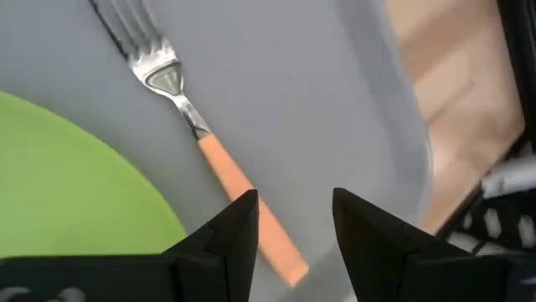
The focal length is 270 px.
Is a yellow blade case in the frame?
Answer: nope
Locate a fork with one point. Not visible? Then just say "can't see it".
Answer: (202, 138)
